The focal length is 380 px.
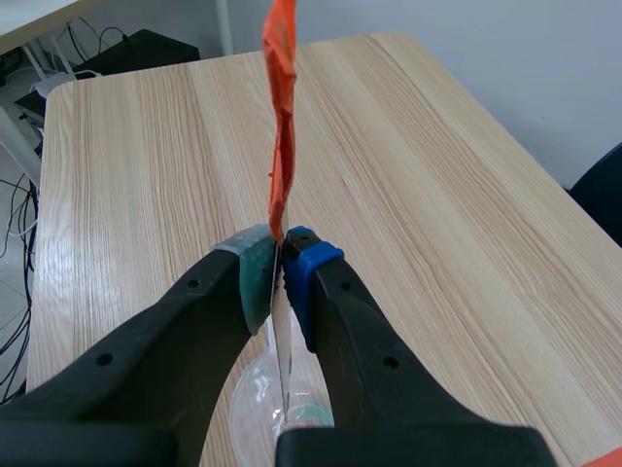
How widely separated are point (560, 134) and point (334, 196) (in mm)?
532

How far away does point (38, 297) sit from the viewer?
1.200ft

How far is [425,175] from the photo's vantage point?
475 millimetres

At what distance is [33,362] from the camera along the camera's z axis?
0.330 metres

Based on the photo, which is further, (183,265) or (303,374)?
(183,265)

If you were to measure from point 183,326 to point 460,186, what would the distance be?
17.54 inches

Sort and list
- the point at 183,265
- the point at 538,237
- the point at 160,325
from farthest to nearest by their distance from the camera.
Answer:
1. the point at 538,237
2. the point at 183,265
3. the point at 160,325

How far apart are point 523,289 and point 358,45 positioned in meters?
0.489

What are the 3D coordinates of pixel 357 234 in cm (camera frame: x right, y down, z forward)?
(4.4, 0.4, 41.9)

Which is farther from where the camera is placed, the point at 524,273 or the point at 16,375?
the point at 16,375

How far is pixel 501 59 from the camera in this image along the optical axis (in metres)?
0.729

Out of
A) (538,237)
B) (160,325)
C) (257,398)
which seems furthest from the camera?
(538,237)

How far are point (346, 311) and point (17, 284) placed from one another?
5.292 feet

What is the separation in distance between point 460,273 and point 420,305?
5.9cm

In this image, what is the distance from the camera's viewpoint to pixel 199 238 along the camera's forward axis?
0.410 metres

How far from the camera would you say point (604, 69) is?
604 mm

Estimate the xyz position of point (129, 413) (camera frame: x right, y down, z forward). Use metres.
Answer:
(-0.030, 0.029, 0.061)

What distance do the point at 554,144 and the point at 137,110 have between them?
74.2 cm

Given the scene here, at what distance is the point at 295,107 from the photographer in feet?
1.803

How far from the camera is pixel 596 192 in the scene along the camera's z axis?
543mm

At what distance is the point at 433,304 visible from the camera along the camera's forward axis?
1.221ft

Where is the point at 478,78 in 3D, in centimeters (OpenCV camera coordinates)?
(33.6, -31.8, 78.4)
